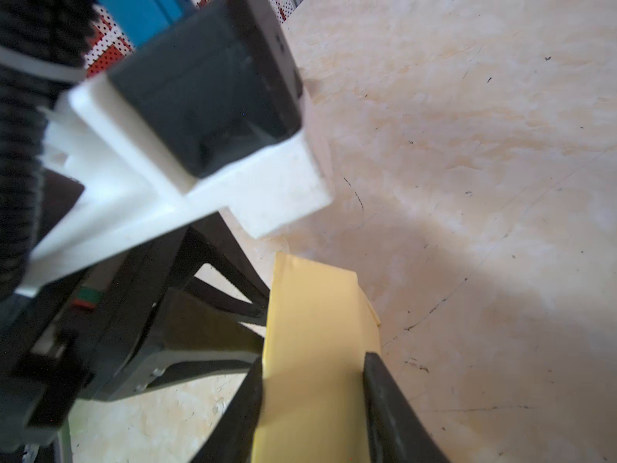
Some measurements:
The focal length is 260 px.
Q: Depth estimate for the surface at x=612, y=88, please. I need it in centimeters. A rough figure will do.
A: The surface at x=612, y=88 sits about 20 centimeters away.
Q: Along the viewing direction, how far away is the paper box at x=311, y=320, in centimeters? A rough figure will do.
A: Maybe 10 centimeters.
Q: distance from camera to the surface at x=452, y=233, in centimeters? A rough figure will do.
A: Its depth is about 21 centimeters.
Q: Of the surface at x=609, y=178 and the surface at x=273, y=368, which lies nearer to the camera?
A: I'd say the surface at x=273, y=368.
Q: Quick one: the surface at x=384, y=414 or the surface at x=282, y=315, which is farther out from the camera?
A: It's the surface at x=282, y=315.
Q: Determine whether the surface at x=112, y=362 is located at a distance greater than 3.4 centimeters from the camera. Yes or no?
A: yes
